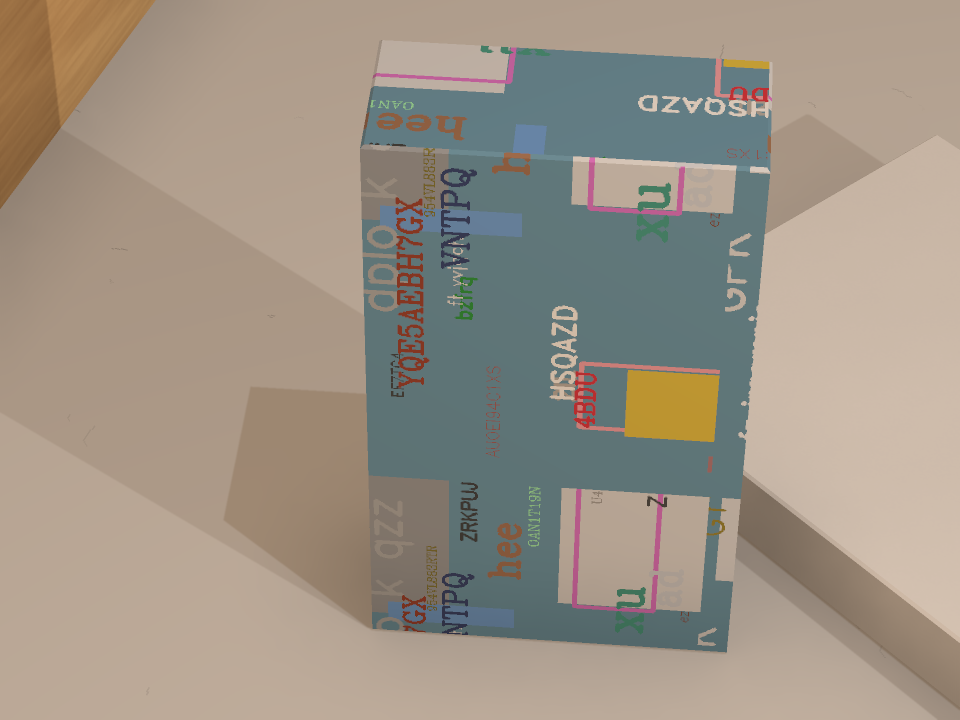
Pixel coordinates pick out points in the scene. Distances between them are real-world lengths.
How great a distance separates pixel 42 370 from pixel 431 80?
211 millimetres

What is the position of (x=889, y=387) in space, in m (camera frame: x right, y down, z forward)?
(0.112, 0.008, 0.835)

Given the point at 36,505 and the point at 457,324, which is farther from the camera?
the point at 36,505

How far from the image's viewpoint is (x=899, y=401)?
83.1 cm

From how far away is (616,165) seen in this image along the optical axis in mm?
688

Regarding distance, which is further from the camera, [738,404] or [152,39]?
[152,39]

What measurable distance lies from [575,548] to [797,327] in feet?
0.386

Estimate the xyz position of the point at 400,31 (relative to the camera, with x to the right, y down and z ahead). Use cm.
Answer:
(-2.6, -10.7, 99.3)

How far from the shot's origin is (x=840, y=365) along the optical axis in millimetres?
841

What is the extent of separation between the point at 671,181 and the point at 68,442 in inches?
9.23

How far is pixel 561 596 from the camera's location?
2.575ft

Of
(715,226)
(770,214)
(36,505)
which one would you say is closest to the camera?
(715,226)

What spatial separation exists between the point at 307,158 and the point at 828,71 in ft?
0.561

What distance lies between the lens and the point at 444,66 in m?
0.712

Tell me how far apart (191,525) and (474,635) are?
87mm

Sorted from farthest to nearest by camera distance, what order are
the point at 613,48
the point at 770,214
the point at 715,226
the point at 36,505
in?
1. the point at 613,48
2. the point at 770,214
3. the point at 36,505
4. the point at 715,226

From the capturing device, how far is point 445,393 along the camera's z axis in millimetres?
740

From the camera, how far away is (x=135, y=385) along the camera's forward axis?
868 mm

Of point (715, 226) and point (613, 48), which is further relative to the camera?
point (613, 48)

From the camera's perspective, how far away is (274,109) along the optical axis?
0.962m

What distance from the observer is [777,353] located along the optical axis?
0.845 m

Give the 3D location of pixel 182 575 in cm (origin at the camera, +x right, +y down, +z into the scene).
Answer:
(-7.9, 5.7, 81.4)
